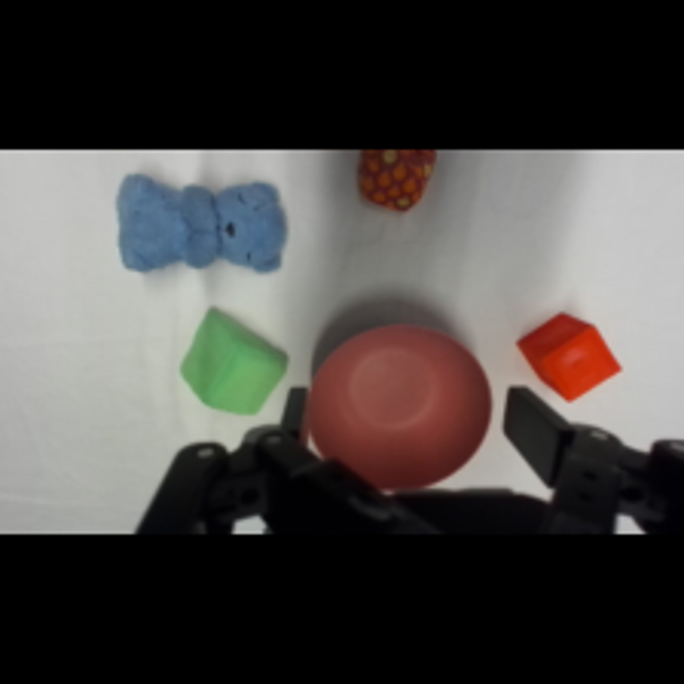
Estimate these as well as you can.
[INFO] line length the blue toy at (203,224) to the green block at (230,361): 0.127 m.
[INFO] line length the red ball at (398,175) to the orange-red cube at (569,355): 0.228 m.
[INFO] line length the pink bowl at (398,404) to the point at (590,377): 0.187 m.
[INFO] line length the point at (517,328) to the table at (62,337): 0.487 m.
